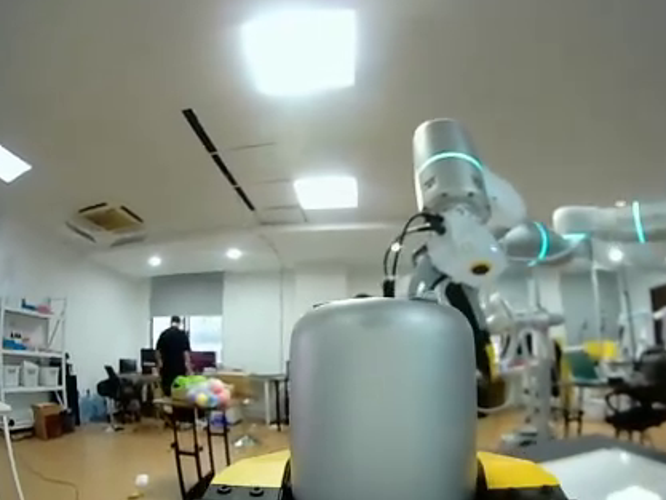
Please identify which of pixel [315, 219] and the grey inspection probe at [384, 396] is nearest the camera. grey inspection probe at [384, 396]
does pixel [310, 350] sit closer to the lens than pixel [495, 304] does Yes
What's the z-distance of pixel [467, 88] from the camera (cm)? 196.1
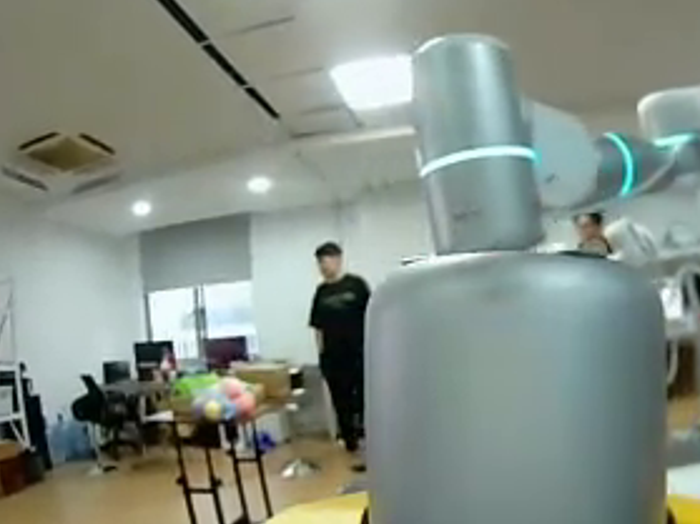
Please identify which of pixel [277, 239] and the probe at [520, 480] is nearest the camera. probe at [520, 480]
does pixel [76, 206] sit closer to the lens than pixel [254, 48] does No
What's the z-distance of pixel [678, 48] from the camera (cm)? 276.7
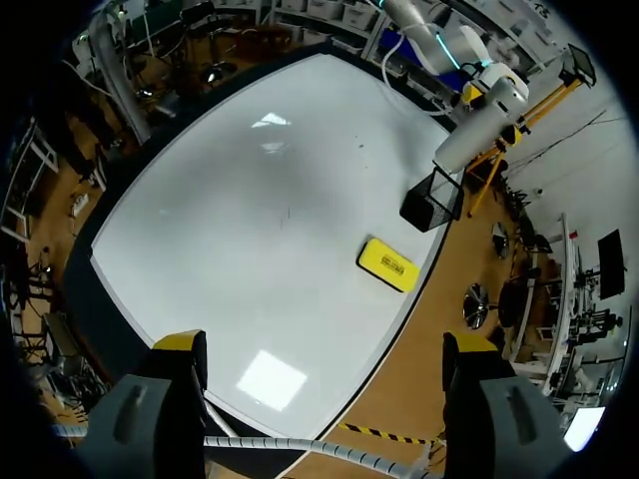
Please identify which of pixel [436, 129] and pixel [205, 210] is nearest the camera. pixel [205, 210]
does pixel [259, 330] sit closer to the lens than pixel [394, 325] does Yes
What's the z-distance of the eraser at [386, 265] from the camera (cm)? 33.5
